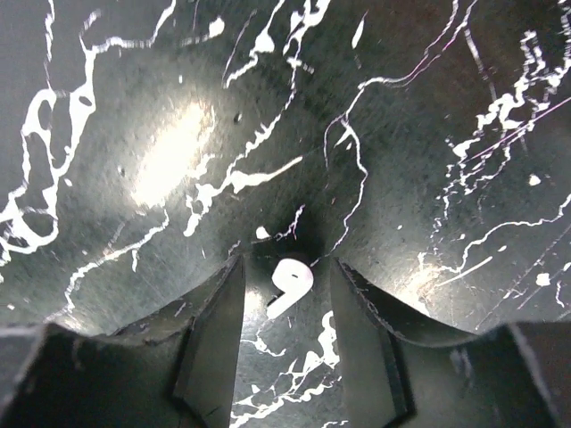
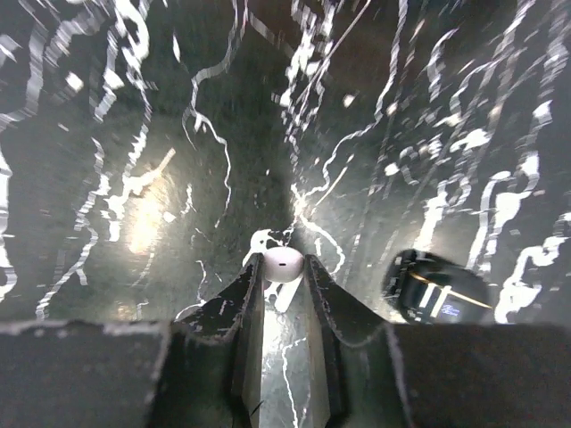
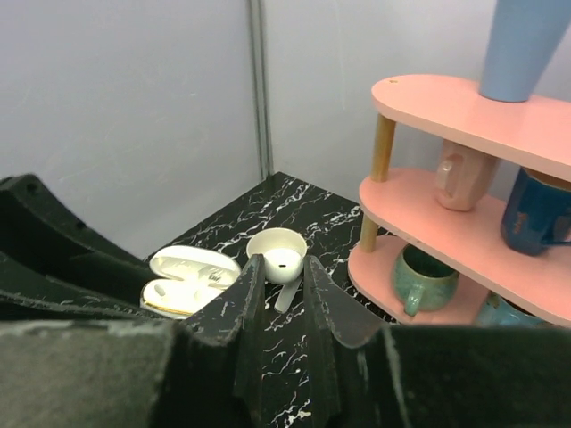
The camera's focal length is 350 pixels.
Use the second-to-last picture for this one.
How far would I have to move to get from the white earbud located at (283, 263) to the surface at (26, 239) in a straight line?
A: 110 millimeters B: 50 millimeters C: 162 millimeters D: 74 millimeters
C
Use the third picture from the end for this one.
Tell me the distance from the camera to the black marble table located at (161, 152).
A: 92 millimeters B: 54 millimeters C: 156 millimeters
C
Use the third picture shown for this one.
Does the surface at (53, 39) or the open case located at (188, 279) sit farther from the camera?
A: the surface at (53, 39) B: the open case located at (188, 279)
A
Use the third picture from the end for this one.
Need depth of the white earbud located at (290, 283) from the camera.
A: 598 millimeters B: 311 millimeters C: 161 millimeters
C
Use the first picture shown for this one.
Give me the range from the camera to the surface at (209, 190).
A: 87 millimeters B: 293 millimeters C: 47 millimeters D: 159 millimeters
D
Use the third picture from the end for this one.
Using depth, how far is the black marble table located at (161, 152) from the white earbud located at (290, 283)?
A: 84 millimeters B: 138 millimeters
A
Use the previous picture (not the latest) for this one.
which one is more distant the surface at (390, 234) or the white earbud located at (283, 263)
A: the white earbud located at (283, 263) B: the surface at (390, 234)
B
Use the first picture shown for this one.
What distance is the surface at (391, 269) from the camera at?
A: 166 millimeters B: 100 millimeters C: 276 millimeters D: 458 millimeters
A
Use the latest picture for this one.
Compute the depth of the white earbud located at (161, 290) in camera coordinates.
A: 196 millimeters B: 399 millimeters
A
